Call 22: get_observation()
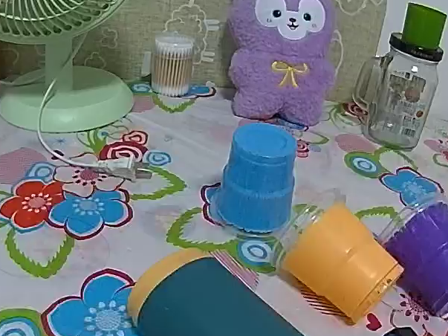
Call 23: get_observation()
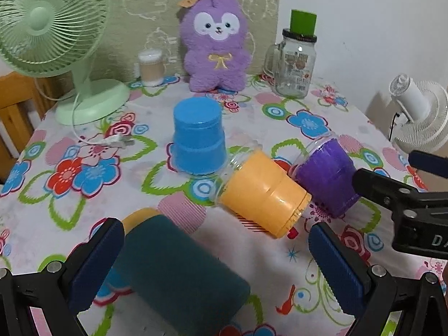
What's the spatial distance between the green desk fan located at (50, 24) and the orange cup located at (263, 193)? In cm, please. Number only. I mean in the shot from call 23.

34.6

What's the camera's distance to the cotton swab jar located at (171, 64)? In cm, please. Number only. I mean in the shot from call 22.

59.5

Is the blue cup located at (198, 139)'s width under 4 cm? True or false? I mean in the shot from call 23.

false

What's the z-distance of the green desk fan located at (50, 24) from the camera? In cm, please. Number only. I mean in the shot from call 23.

20.2

